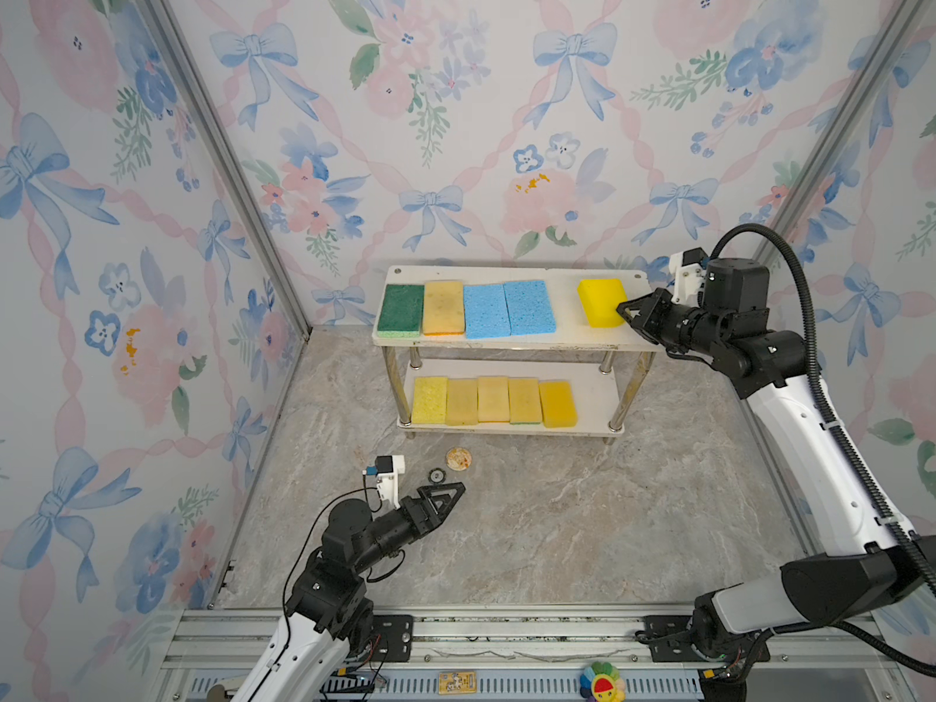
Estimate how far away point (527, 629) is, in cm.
77.2
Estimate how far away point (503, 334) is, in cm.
73.3
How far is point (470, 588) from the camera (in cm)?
81.2
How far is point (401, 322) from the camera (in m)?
0.729
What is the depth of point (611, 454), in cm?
98.8
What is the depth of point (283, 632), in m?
0.547
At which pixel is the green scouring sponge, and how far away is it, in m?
(402, 308), 0.749 m
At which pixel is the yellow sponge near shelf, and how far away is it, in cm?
(559, 409), 96.3 cm
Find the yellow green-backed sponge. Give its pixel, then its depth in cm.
(523, 392), 98.9 cm
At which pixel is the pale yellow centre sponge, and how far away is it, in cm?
(462, 395), 99.1 cm
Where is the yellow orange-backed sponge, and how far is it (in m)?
(493, 408), 0.963 m
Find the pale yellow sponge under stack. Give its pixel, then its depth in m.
(443, 313), 0.744 m
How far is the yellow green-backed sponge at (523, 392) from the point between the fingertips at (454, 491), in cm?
31.6
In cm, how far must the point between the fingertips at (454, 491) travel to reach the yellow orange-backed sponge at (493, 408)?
25.5
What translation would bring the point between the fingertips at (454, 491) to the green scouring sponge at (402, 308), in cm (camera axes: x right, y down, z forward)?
-9.0, -31.5, -0.6
